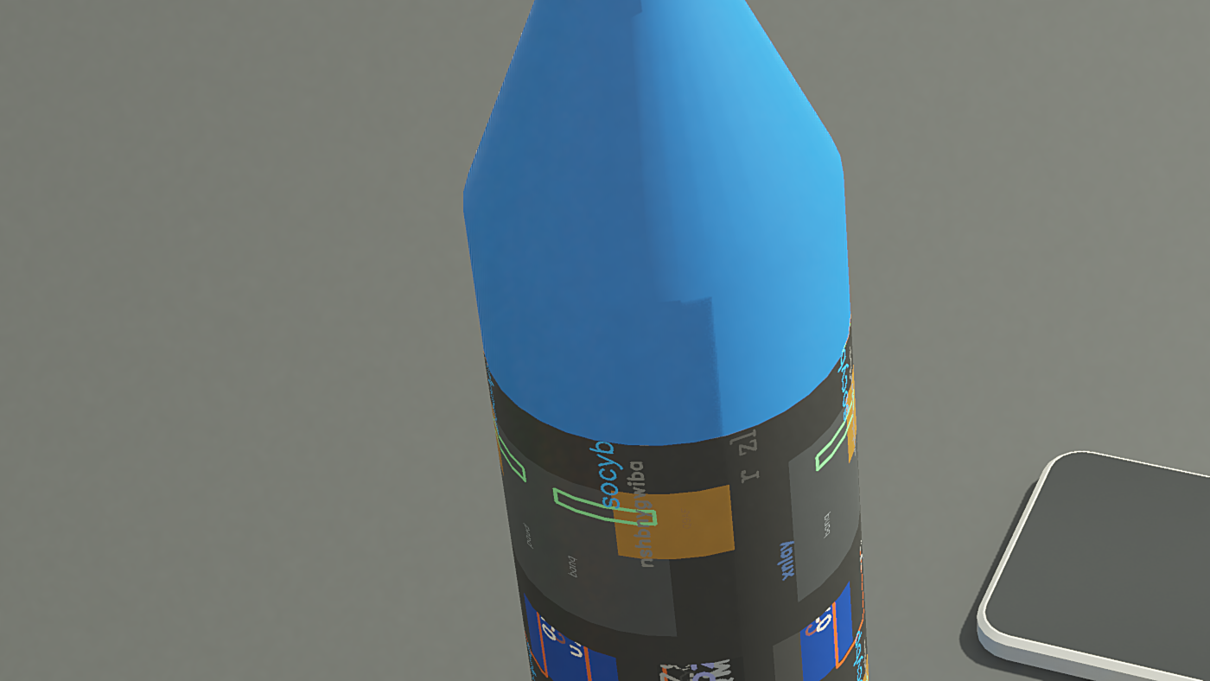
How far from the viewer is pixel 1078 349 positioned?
850 millimetres

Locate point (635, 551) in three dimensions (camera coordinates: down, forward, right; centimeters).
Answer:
(4.3, 62.6, 0.6)

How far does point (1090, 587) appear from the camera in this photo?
76.6cm

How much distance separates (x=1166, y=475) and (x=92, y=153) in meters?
0.362

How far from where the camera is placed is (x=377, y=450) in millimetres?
843

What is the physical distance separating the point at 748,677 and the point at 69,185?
14.98 inches

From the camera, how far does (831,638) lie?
0.660m

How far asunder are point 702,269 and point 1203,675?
0.727 feet

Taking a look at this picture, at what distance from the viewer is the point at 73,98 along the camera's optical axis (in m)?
0.990

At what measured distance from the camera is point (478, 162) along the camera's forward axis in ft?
1.992

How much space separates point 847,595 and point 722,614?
0.037 m

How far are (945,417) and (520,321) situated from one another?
0.257 meters

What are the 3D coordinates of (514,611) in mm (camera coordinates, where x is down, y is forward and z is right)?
(69, 789, -23)

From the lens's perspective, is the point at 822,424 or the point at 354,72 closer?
the point at 822,424

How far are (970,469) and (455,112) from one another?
233 mm

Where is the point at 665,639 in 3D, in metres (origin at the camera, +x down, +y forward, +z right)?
(0.062, 0.640, 0.013)

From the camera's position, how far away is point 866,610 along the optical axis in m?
0.778

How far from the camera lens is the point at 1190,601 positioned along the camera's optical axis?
0.759m

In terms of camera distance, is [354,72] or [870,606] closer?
[870,606]

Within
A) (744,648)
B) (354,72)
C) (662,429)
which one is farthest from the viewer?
(354,72)

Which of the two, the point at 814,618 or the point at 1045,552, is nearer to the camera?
the point at 814,618

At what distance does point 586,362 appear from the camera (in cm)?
59.6

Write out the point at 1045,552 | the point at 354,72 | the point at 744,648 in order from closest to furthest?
the point at 744,648 → the point at 1045,552 → the point at 354,72
